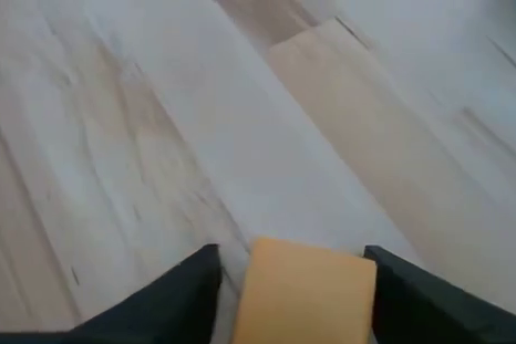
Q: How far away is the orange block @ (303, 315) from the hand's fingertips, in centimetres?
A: 3.6 centimetres
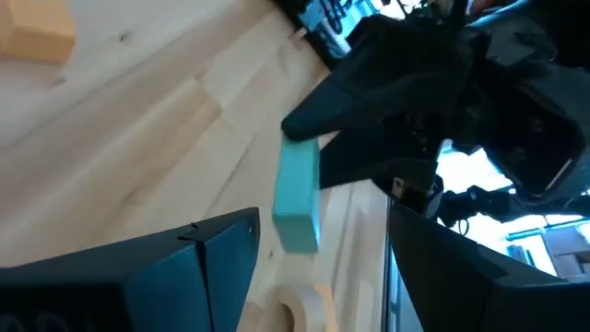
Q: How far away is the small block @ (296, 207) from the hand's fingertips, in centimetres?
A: 1.2 centimetres
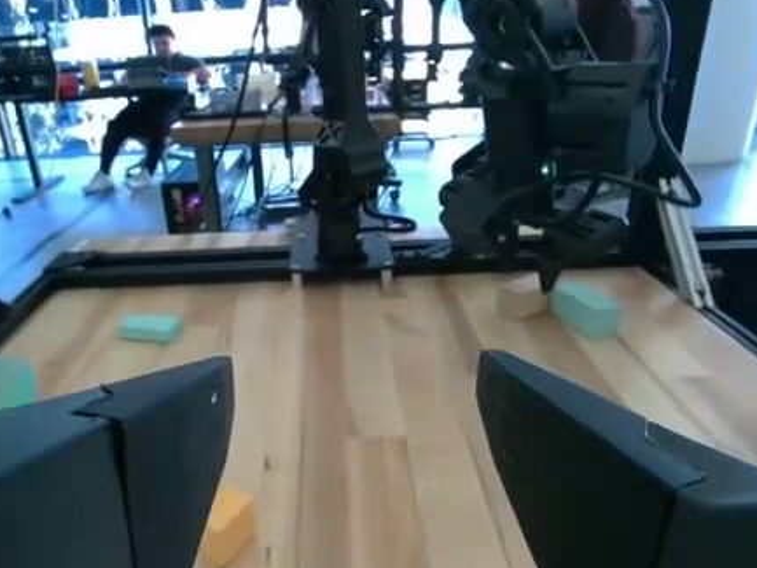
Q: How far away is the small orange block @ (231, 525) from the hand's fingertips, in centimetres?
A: 25.7 centimetres
